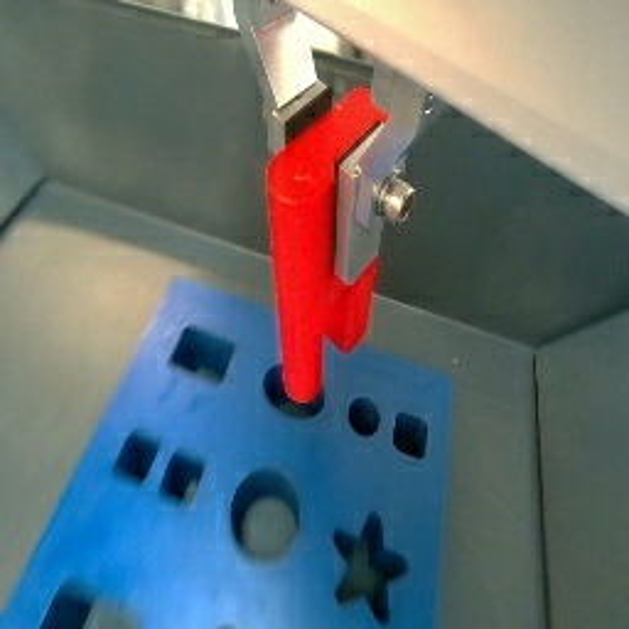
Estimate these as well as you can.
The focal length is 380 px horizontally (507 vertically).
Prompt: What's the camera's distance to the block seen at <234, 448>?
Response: 252 millimeters

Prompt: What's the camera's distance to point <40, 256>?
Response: 377 millimeters

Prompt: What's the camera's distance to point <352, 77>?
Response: 295 millimeters

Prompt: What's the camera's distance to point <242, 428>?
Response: 259 millimeters

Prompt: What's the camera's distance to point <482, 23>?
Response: 63 millimeters

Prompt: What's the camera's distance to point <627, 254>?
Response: 290 millimeters

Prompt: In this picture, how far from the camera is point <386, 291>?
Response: 376 millimeters

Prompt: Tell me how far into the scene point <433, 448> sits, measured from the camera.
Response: 260 millimeters

